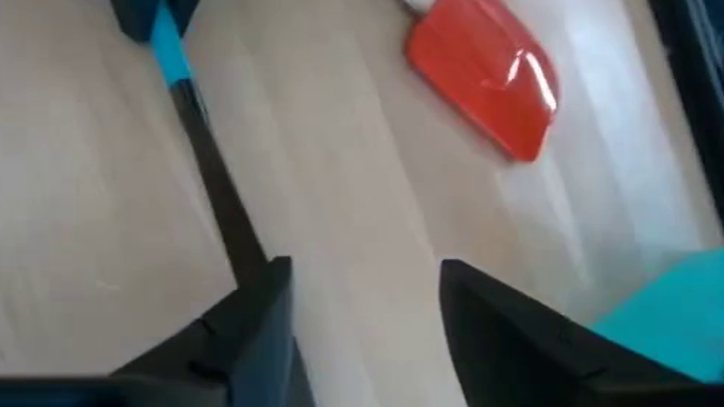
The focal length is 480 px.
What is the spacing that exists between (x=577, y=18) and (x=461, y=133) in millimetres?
121

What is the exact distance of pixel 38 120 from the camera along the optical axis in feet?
0.409

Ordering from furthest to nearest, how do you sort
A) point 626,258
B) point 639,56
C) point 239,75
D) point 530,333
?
point 639,56 → point 626,258 → point 239,75 → point 530,333

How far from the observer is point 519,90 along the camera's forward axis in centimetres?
22.4

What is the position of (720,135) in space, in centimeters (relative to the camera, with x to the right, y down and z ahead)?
(23.3, -4.4, 32.4)

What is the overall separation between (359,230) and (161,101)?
8.1 centimetres

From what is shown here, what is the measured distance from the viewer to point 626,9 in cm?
30.4

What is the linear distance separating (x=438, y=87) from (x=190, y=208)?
0.115 metres

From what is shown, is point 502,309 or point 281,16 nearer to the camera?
point 502,309

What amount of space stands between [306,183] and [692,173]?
0.929 ft

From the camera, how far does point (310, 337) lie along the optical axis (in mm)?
162

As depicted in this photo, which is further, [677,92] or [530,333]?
[677,92]

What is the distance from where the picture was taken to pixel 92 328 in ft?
0.414

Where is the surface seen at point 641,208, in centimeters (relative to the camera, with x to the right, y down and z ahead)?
(16.1, 0.3, 28.6)

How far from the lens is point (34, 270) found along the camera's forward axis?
12.0 cm

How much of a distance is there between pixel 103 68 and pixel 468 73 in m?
0.144

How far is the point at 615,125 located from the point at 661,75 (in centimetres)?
7.1

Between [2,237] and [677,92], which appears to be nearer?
[2,237]

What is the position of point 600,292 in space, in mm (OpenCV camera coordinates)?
(123, 46, 254)

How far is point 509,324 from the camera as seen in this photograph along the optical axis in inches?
3.01

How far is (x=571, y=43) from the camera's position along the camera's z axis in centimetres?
26.7

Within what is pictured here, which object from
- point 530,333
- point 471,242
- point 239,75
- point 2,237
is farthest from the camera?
point 471,242

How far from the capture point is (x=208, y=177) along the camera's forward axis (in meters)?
0.147
